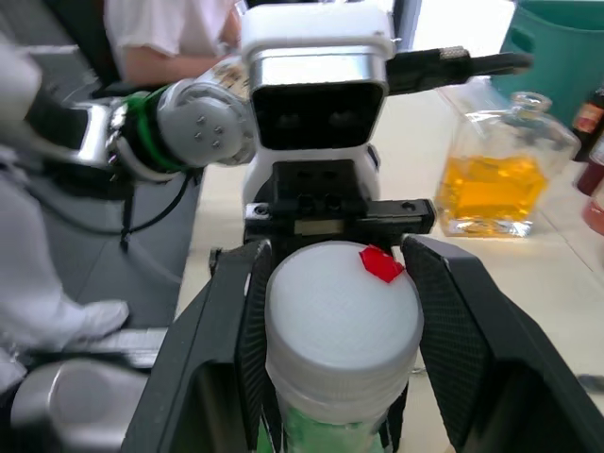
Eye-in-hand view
Input: width of the small white cap in mm? Roughly is fine. Digits only.
Output: 34
Input: How far away does the small white cap sit from the point where this was shot in mm? Roughly is fine. Digits only.
Output: 80
